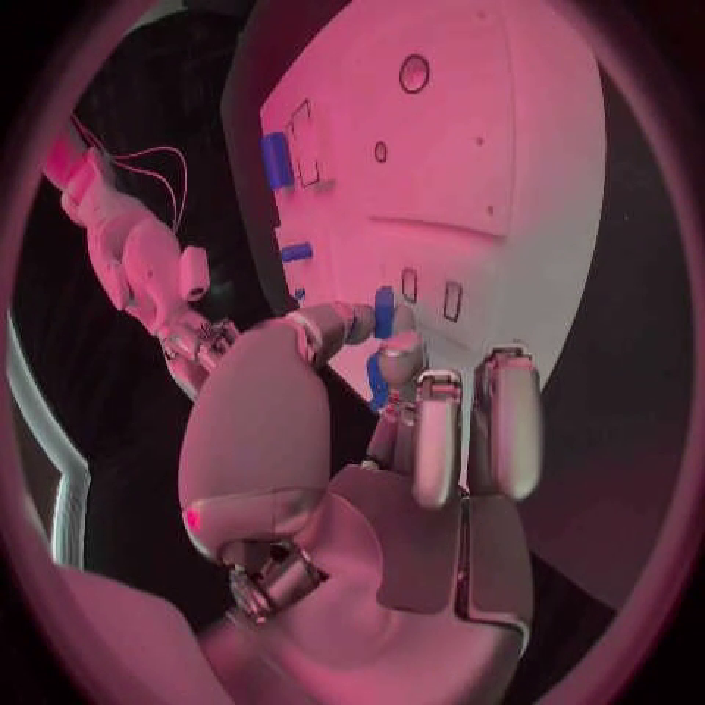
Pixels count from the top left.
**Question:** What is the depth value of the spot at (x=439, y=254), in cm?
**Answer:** The depth of the spot at (x=439, y=254) is 12.6 centimetres.

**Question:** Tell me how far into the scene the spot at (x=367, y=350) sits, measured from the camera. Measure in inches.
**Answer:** Looking through the camera, the spot at (x=367, y=350) is about 10.2 inches away.

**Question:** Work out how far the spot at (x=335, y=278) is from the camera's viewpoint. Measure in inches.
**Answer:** The spot at (x=335, y=278) sits 9.3 inches from the camera.

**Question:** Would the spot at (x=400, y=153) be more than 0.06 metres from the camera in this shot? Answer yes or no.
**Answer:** Yes

